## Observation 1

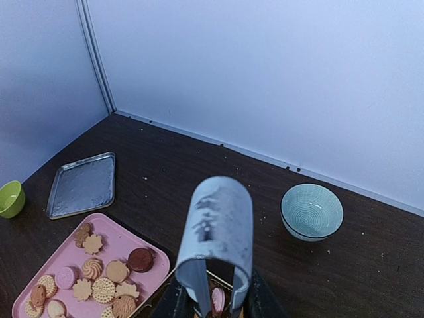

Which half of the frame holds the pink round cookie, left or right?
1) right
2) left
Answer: 2)
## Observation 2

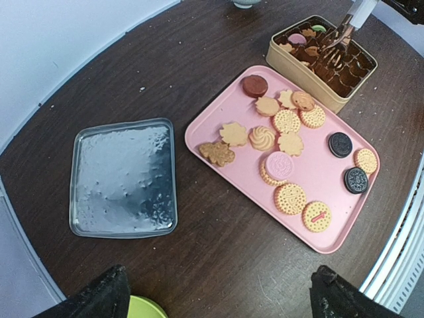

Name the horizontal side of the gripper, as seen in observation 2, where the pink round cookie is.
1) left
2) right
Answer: 2)
